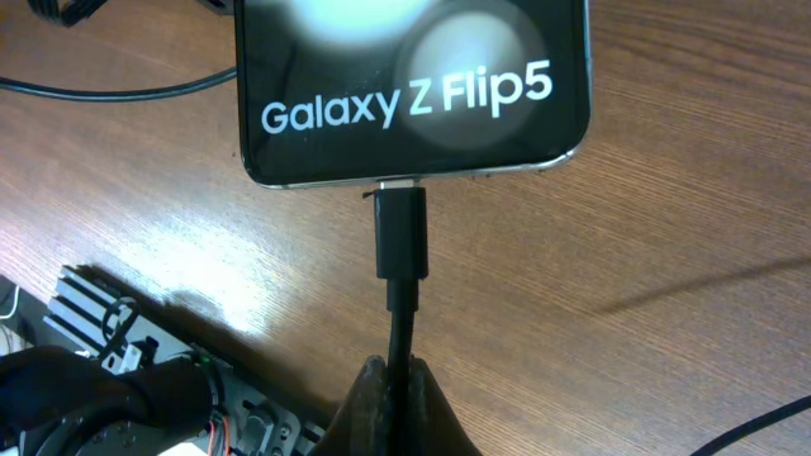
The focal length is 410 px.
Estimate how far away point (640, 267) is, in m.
0.267
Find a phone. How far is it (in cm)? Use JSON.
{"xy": [415, 89], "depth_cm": 7.8}
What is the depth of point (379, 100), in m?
0.080
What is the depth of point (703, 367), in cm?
25.2
